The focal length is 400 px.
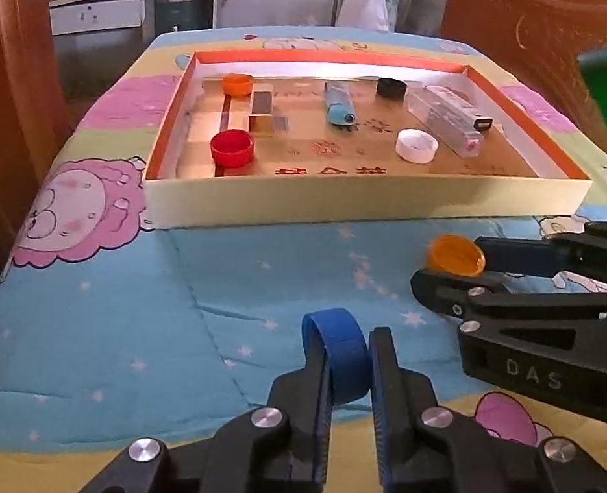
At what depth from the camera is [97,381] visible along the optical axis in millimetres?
148

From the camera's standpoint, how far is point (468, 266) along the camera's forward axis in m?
0.199

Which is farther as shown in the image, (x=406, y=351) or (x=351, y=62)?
(x=351, y=62)

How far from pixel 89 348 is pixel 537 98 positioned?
1.807 ft

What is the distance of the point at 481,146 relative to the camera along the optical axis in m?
0.310

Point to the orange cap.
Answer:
(455, 255)

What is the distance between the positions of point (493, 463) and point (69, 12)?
1947 mm

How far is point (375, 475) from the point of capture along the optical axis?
0.422ft

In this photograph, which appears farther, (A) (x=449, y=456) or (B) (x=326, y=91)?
(B) (x=326, y=91)

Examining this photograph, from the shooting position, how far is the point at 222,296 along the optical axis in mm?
187

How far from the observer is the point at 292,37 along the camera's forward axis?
517 mm

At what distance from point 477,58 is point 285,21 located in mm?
1712

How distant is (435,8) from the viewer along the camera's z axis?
56.80 inches

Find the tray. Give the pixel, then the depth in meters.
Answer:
(358, 203), 0.222 meters

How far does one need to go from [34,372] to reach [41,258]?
0.237ft

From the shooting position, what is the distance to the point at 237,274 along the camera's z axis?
197mm

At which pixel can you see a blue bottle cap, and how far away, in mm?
(338, 342), 107 mm

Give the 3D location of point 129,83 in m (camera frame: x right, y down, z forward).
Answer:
(-0.192, -0.172, 0.376)

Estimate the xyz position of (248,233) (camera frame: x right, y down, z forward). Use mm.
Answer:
(-30, -7, 219)

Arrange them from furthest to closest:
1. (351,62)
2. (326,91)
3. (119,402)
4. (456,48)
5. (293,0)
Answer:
(293,0)
(456,48)
(351,62)
(326,91)
(119,402)
